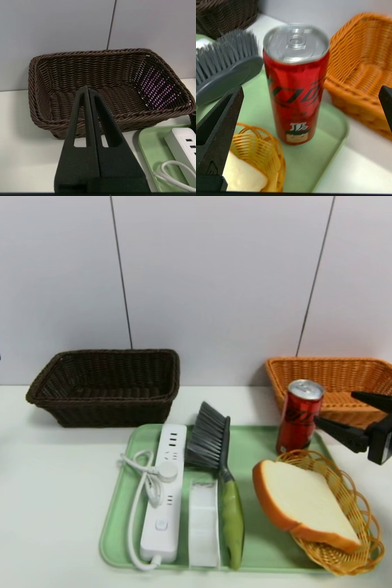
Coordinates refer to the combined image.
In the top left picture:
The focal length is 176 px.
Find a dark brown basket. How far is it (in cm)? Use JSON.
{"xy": [111, 82], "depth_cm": 46.1}
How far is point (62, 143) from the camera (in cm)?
36.3
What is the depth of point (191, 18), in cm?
38.3
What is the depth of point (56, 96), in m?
0.439
